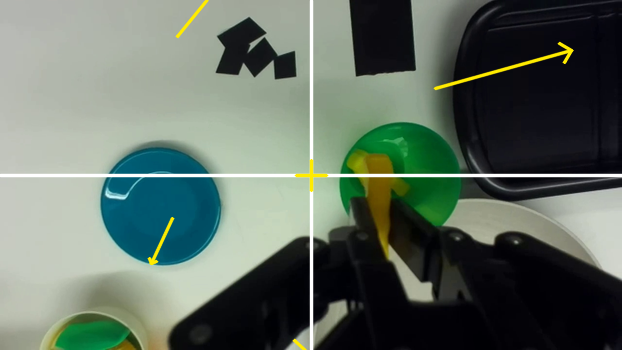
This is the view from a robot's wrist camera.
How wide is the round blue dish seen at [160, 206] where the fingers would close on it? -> 3.9 inches
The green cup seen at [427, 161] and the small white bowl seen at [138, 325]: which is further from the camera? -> the small white bowl
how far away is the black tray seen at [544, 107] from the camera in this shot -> 11.6 inches
